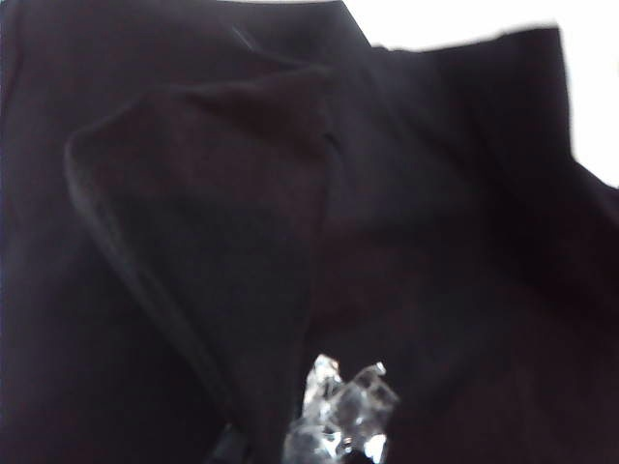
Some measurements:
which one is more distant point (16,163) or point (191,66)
point (191,66)
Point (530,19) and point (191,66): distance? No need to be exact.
~48 cm
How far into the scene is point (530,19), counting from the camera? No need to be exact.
~56 cm
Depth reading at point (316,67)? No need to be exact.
~32 cm
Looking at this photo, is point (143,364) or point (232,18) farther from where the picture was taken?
point (232,18)
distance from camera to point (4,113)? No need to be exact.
~22 cm
